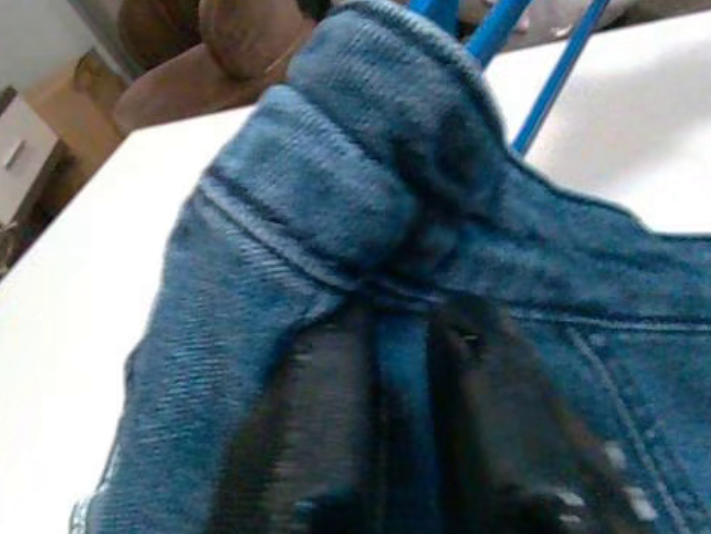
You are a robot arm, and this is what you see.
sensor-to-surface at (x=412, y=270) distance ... 10.2 centimeters
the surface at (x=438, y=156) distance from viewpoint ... 9.3 centimeters
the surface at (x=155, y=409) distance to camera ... 8.7 centimeters
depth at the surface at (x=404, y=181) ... 9.2 centimeters
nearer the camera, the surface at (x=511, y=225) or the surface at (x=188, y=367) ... the surface at (x=188, y=367)
